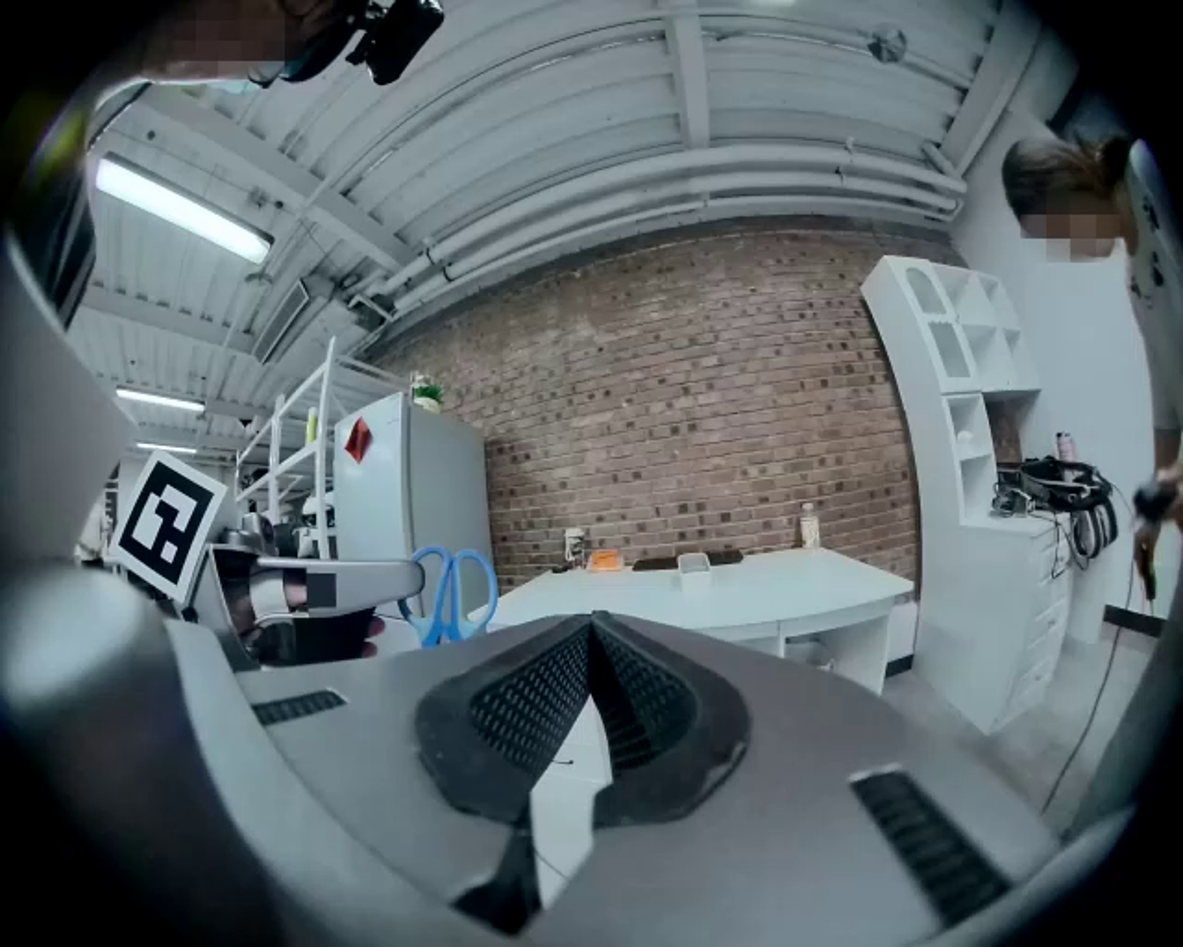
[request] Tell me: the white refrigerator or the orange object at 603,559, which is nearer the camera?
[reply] the white refrigerator
